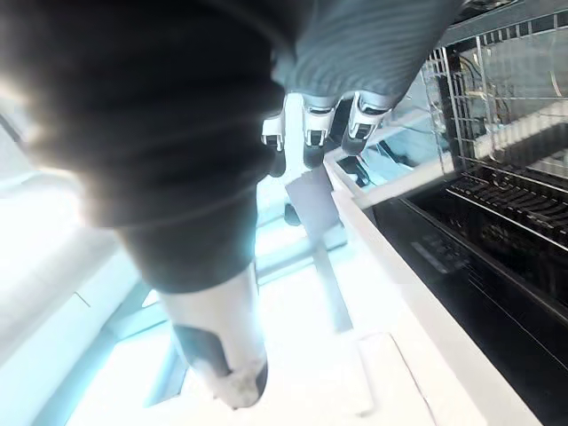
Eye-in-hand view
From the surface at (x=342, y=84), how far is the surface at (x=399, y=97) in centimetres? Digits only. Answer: 3.1
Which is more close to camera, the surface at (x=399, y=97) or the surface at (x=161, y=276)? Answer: surface at (x=161, y=276)
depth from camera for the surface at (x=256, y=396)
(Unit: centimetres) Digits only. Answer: 7.5
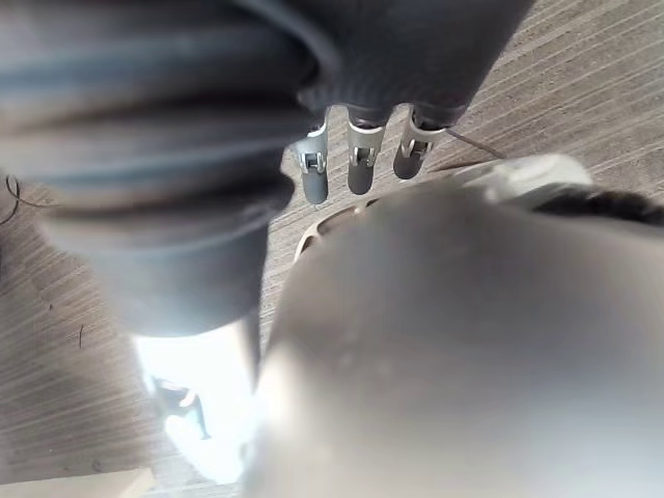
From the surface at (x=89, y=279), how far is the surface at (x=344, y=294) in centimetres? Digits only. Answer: 100.0
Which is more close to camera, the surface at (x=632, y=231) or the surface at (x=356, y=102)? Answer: surface at (x=356, y=102)
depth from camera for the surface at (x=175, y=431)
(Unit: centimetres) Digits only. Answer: 9.4
